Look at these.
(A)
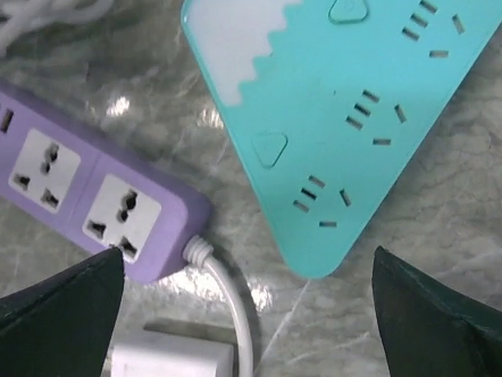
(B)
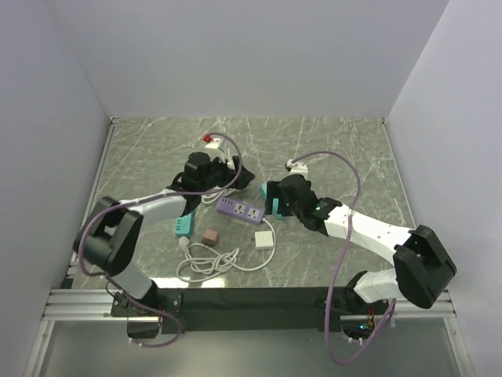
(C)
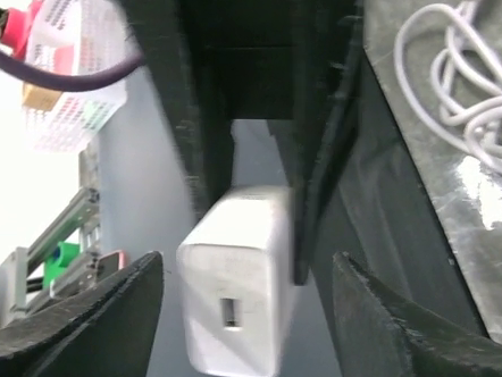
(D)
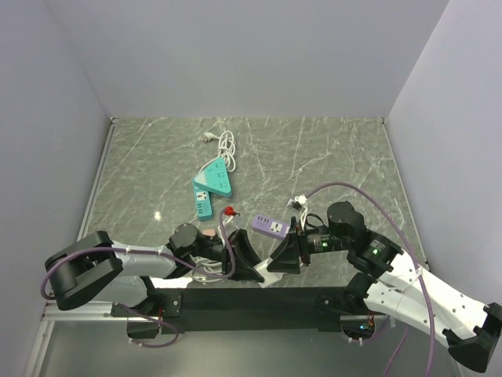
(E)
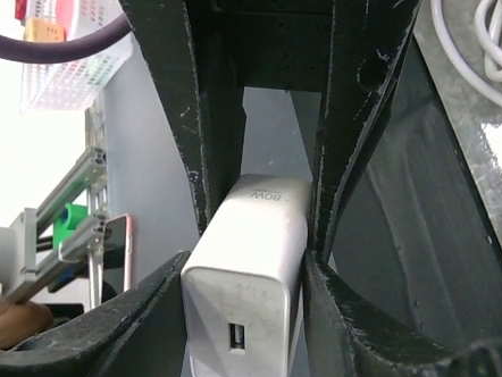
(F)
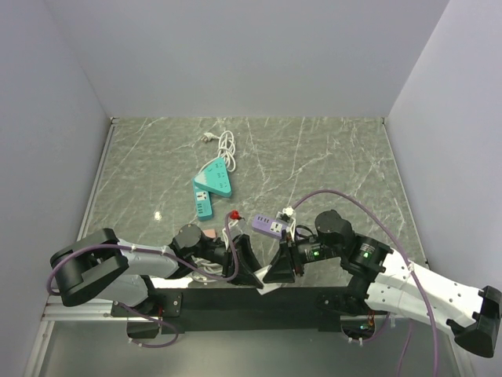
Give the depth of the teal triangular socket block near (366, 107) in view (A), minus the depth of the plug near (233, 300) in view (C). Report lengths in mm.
40 mm
